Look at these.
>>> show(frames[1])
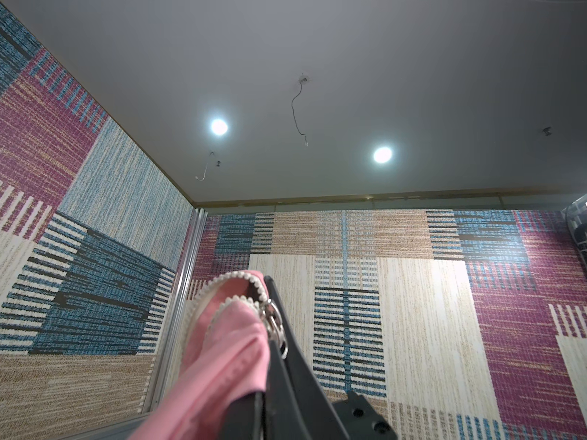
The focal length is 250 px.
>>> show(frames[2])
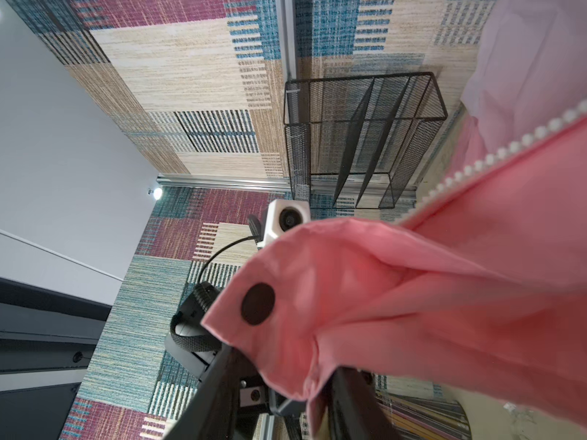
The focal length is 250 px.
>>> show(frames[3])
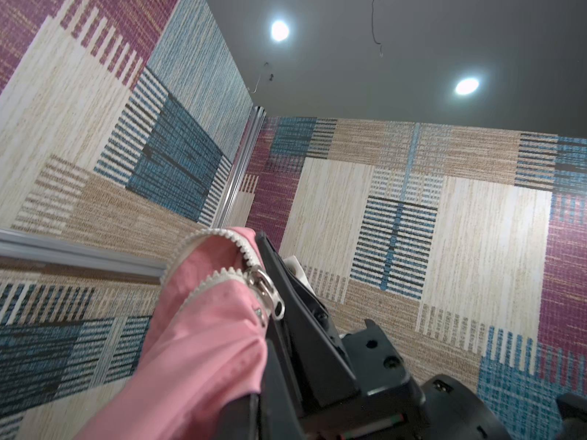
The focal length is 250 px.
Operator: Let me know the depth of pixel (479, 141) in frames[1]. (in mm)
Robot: 2007mm
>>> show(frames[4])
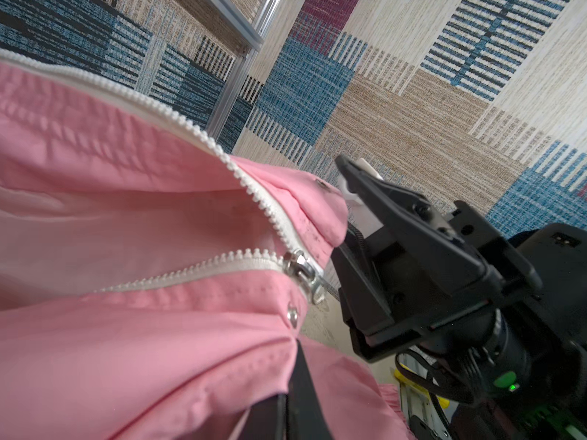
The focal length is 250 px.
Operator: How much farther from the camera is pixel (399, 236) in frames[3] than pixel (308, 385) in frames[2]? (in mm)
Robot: 575mm
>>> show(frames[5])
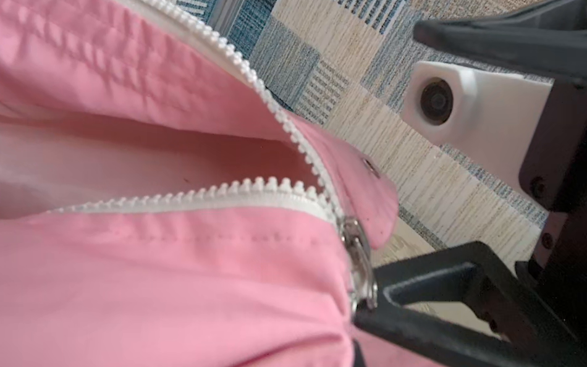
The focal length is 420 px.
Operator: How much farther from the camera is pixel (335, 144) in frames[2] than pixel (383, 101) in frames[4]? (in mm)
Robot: 142mm
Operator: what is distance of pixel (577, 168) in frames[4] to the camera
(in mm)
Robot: 468mm
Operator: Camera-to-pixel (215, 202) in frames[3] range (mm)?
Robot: 742mm
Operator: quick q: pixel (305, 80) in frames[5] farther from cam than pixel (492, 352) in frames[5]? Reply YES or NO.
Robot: YES
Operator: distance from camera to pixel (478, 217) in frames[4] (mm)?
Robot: 149mm
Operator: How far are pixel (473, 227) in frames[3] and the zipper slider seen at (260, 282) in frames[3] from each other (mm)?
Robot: 673mm
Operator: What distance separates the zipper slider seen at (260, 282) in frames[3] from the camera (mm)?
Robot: 113mm
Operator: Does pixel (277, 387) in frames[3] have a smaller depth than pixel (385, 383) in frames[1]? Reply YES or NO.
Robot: YES
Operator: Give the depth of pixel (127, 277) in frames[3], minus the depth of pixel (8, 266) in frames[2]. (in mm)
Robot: -856mm
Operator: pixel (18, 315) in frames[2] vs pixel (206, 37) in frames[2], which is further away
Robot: Pixel (18, 315) in frames[2]
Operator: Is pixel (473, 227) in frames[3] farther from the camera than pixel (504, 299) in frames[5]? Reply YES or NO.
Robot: YES
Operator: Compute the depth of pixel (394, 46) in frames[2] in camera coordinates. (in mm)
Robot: 505mm
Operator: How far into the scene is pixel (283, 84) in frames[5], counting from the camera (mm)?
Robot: 758mm
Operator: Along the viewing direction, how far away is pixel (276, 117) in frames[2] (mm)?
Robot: 673mm
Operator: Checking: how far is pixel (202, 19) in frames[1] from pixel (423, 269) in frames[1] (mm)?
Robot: 1575mm
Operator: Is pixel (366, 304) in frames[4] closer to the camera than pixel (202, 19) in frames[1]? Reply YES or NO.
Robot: YES
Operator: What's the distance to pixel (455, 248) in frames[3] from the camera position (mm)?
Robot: 632mm
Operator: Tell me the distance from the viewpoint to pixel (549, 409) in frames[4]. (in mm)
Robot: 174mm
